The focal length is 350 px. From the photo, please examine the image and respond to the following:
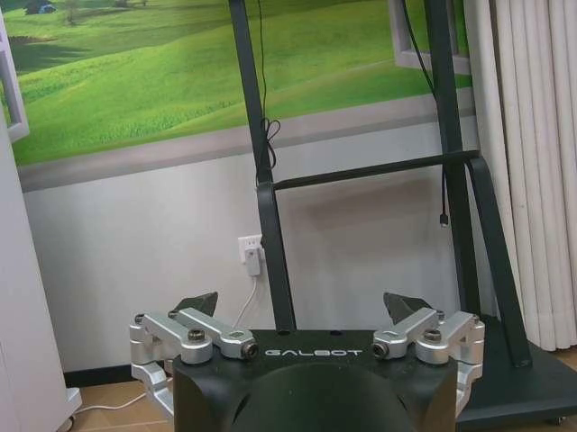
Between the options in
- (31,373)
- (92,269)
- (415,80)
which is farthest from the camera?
(92,269)

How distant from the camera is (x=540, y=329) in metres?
0.949

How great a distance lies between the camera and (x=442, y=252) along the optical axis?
1.108 meters

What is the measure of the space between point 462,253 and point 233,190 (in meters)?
0.698

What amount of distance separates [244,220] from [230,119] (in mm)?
321

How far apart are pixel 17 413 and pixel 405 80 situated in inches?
51.88

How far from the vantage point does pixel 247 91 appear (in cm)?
94.8

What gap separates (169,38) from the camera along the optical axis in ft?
3.546

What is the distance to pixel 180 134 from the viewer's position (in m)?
1.110

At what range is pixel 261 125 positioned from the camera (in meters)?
0.957

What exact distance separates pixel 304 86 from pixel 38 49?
846 millimetres

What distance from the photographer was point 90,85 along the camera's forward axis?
1.109m

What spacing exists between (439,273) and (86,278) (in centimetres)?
115.7

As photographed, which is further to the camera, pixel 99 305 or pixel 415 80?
pixel 99 305

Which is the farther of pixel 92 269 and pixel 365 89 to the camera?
pixel 92 269

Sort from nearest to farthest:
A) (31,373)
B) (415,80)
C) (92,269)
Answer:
(31,373) → (415,80) → (92,269)

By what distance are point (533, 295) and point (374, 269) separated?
0.428m

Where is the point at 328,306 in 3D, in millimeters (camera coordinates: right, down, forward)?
(146, 285, 1142)

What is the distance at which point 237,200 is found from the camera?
3.682ft

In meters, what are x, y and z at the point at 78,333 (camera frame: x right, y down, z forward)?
(-0.698, 0.394, 1.197)

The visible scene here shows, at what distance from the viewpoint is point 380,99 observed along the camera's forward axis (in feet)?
3.505

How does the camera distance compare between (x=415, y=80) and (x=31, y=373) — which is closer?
(x=31, y=373)

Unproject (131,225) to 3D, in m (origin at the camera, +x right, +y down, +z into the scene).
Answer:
(-0.497, 0.023, 1.149)
